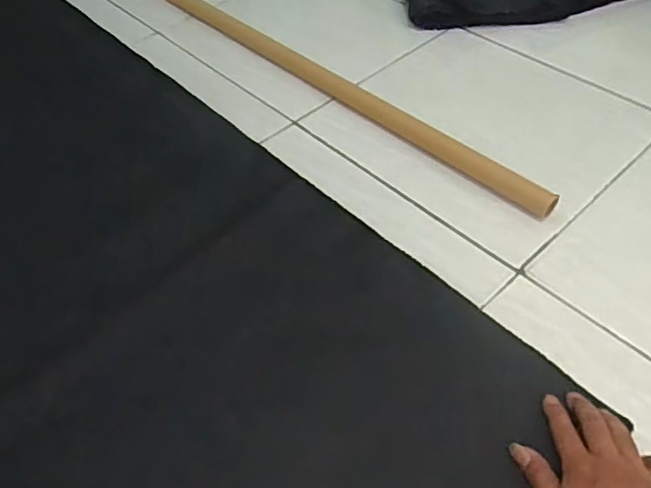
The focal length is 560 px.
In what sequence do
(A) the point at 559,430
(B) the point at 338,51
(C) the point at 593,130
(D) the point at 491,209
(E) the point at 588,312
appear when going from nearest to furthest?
(A) the point at 559,430, (E) the point at 588,312, (D) the point at 491,209, (C) the point at 593,130, (B) the point at 338,51

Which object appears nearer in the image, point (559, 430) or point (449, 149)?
point (559, 430)

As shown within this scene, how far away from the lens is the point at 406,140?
80.8cm

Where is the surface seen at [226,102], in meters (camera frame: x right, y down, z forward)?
(-0.160, -0.227, 0.879)

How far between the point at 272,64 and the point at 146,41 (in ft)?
0.807

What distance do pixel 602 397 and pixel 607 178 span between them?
1.071ft

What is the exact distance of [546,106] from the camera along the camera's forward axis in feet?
2.863

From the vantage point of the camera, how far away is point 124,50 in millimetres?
955

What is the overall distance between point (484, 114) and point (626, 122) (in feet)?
0.649

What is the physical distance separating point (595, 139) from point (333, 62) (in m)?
0.417

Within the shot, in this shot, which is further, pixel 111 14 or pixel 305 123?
pixel 111 14

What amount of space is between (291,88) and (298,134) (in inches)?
4.41

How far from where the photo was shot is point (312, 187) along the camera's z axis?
759 millimetres

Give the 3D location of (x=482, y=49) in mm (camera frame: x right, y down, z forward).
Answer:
(268, -336, 966)

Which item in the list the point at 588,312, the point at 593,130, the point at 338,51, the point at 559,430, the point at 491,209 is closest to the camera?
the point at 559,430

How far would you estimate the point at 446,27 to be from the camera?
0.998 metres

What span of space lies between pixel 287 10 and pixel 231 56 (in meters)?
0.186

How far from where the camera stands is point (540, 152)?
0.811 meters

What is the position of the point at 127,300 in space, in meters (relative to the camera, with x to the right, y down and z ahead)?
(-0.220, 0.062, 0.611)

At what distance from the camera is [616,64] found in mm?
917

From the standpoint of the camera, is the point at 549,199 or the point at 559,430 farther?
the point at 549,199

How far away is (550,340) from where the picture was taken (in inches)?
24.31

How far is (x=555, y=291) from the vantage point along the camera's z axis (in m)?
0.664
